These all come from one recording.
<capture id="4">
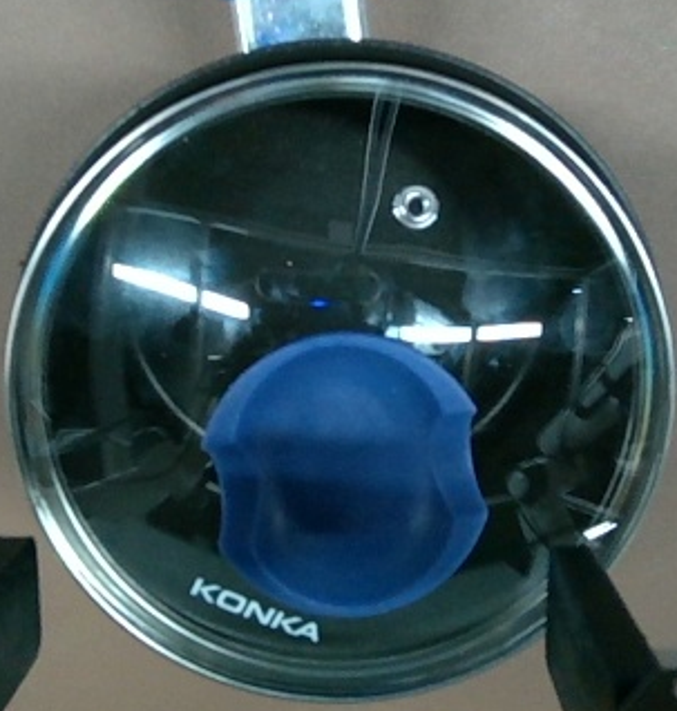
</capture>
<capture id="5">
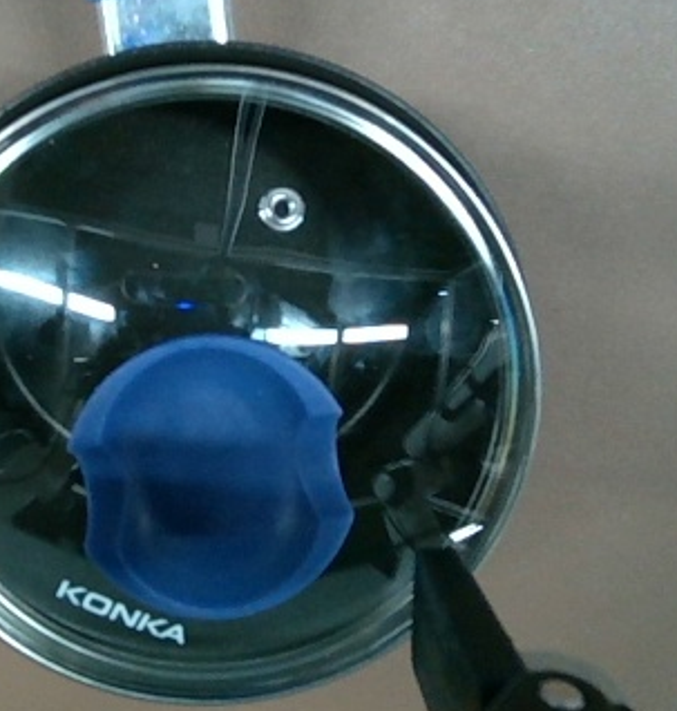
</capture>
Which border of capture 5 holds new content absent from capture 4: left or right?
Right.
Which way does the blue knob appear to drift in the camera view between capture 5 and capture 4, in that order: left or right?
Right.
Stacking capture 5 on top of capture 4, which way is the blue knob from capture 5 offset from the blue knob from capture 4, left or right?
Left.
